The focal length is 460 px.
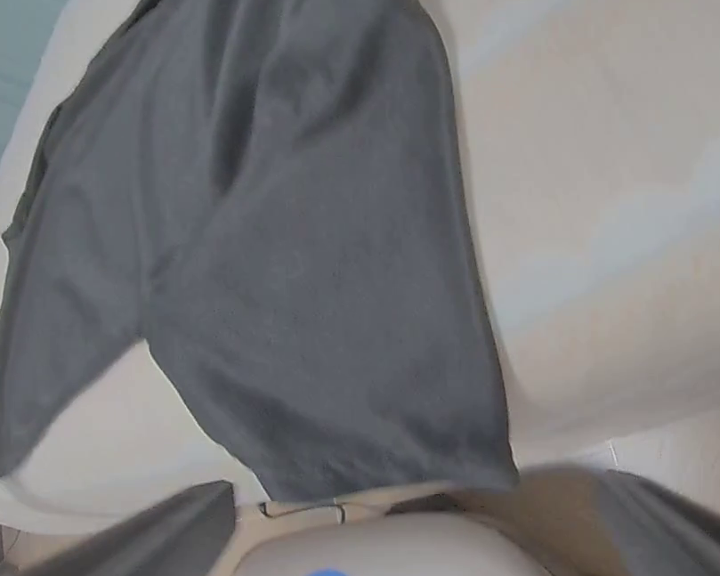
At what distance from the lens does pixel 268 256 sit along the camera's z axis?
16.4 cm

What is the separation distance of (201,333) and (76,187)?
0.936 ft

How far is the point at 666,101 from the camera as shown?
0.299 feet

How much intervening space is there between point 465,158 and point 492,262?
0.104 feet

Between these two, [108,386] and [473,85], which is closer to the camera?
[473,85]

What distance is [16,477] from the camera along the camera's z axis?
0.379m

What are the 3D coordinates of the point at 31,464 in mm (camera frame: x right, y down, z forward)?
(-284, 153, 341)

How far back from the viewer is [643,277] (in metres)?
0.099

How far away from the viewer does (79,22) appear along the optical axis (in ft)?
2.474

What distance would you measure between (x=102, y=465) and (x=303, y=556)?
19.2 centimetres

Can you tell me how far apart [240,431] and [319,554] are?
0.251 m

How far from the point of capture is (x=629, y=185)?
0.096m

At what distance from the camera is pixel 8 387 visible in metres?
0.395

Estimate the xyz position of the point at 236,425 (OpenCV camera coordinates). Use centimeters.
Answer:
(-4.6, 5.0, 16.6)

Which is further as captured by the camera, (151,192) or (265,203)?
(151,192)

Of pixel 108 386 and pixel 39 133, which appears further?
pixel 39 133

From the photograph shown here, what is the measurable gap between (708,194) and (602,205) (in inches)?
1.00

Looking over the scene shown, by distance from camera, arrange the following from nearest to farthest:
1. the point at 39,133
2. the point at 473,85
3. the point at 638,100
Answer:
the point at 638,100 < the point at 473,85 < the point at 39,133

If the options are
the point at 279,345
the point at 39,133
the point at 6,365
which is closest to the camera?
the point at 279,345

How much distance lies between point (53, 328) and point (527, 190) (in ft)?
1.156

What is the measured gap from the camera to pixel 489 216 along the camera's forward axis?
119 mm

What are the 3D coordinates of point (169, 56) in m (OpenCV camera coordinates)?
(-0.142, -0.165, 0.301)

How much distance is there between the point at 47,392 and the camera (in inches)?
12.13
